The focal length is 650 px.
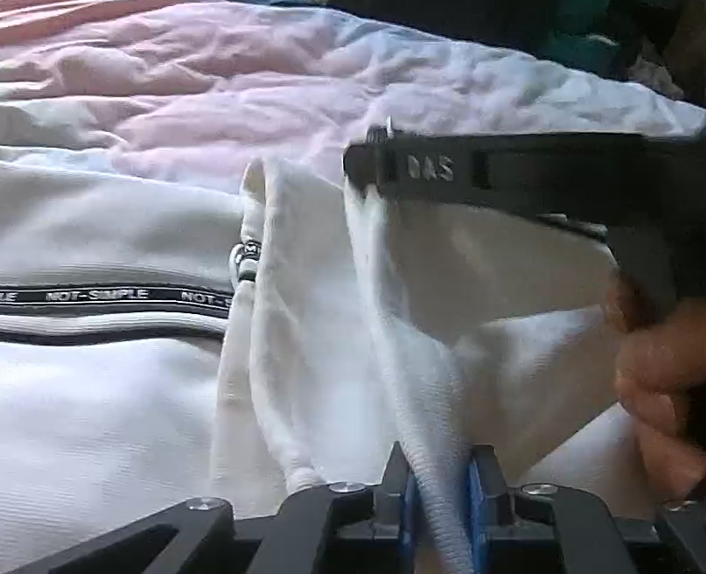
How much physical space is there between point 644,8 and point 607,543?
1.919 metres

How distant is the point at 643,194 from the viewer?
0.145m

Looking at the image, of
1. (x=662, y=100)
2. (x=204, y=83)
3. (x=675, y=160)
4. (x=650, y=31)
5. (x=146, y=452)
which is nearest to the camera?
(x=675, y=160)

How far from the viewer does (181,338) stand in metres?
0.250

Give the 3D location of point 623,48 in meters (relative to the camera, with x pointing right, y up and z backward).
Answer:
(0.571, 0.524, -1.261)

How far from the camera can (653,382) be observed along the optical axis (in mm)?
163

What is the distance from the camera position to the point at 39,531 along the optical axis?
166mm

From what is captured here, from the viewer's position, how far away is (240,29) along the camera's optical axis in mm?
579

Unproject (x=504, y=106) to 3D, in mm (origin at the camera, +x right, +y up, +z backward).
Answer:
(142, 175, -599)

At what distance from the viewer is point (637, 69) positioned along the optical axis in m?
1.328

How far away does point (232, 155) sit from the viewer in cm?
41.8

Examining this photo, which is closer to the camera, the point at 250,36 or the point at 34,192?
the point at 34,192

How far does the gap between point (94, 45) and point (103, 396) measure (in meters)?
0.388

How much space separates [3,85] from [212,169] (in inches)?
7.19

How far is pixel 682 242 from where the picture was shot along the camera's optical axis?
0.152 meters

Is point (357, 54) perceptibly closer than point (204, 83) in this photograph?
No

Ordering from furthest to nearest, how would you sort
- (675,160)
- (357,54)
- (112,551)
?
1. (357,54)
2. (675,160)
3. (112,551)

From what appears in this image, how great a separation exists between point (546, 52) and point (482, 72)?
2.134 ft

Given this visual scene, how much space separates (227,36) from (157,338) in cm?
40.4

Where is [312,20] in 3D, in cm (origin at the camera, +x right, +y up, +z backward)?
(-4.8, 27.7, -64.4)

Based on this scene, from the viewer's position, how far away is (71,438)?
0.195m

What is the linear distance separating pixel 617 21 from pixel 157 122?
4.108 feet

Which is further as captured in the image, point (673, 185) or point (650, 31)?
point (650, 31)
